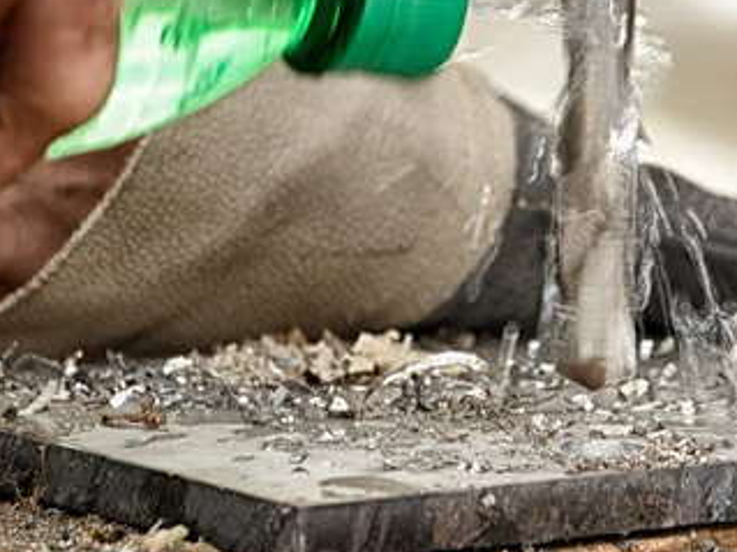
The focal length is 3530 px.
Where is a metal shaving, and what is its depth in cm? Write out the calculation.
Position in the image: (437, 366)
Edges: (382, 379), (484, 361)
Size in the image = sqrt((484 - 382)^2 + (379 - 361)^2) = 104 px
True size: about 2.1 cm
Distance from the camera = focal length * true size / size in the image = 3530 * 2.1 / 104 = 71.3 cm
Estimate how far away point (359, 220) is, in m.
0.76
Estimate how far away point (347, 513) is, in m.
0.57
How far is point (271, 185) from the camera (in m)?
0.75
